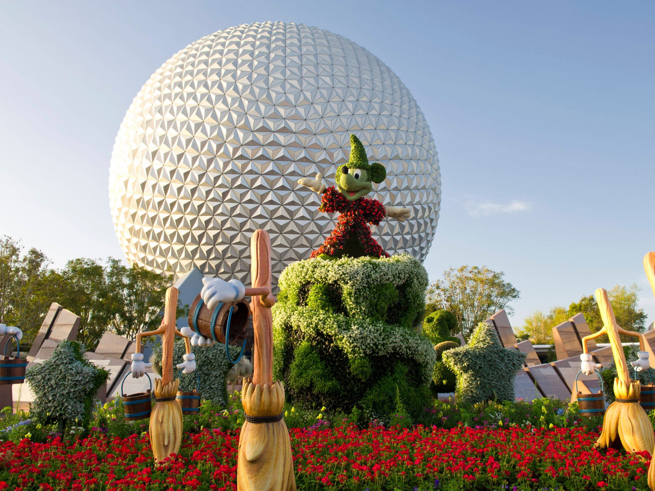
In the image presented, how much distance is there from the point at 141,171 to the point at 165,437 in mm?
16045

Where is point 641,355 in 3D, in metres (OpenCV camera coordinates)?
(4.40, 1.54, 6.10)

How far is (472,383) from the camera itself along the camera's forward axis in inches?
344

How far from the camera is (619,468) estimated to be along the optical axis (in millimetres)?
4668

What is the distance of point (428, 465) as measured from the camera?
4.80 metres

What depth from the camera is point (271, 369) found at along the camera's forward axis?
358 cm

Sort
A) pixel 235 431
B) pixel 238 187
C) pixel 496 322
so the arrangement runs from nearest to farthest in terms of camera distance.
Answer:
1. pixel 235 431
2. pixel 496 322
3. pixel 238 187

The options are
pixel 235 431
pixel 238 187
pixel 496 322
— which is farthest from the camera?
pixel 238 187

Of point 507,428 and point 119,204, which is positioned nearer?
point 507,428

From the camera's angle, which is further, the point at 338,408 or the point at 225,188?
the point at 225,188

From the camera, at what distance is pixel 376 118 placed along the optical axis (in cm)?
1893

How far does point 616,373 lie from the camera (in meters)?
7.67

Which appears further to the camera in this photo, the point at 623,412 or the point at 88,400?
the point at 88,400

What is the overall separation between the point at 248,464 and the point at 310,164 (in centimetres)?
1502

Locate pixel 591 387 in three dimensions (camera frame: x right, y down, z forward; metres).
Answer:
(6.90, 3.71, 11.42)

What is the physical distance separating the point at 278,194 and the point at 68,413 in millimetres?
11878

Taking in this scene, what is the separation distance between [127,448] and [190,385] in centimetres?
282

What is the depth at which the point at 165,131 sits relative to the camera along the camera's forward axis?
18.5m

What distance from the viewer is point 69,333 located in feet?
43.1

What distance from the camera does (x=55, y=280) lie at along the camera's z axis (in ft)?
68.9

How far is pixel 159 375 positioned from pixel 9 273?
17.6 metres

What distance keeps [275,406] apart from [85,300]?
18.8 m

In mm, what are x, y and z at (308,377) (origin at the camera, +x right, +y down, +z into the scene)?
(-304, 2178, 7289)
